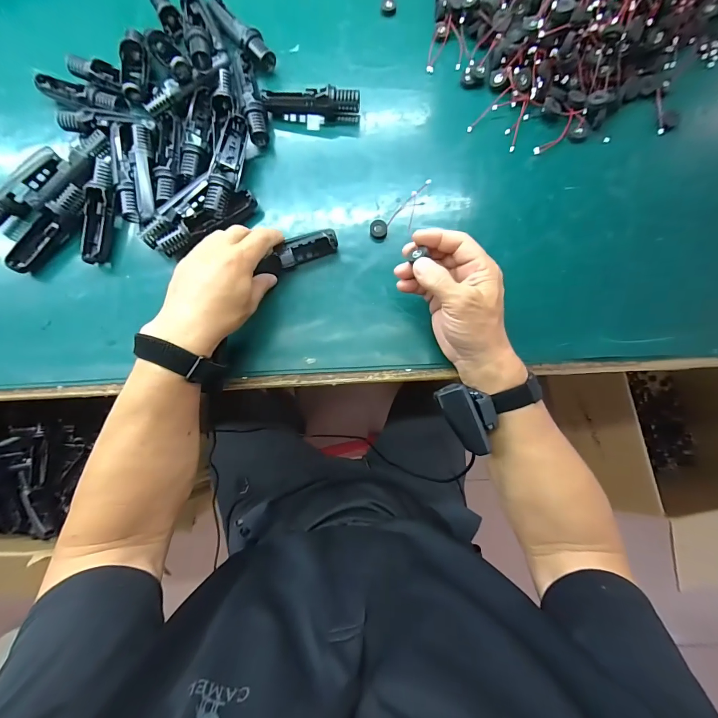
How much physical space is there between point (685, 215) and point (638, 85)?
0.563 feet

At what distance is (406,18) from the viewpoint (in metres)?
0.442

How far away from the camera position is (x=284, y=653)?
0.228m

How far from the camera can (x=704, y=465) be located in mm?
1093

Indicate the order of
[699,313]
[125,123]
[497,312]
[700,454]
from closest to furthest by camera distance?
1. [497,312]
2. [699,313]
3. [125,123]
4. [700,454]

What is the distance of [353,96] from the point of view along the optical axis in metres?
0.406

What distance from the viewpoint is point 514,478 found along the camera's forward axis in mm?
336

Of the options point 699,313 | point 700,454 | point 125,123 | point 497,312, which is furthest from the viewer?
point 700,454

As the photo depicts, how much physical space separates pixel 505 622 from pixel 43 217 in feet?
2.047

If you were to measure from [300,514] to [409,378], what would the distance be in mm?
252

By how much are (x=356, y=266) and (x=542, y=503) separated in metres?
0.317

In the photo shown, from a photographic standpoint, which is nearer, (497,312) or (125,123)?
(497,312)

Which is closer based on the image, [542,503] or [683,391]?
[542,503]

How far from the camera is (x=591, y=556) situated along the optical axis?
30.3 cm

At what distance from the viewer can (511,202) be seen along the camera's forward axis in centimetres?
40.3

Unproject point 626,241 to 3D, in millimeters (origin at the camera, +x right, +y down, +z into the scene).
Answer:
(315, -139, 397)

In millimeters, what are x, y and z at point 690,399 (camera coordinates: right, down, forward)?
(1081, 133, 1100)

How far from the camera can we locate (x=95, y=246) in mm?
408

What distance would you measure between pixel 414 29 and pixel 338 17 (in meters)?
0.104

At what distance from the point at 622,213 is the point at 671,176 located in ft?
0.235

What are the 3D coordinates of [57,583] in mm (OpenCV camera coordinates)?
(-230, 171, 257)

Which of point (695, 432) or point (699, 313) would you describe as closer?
point (699, 313)

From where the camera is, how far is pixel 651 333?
0.380 meters
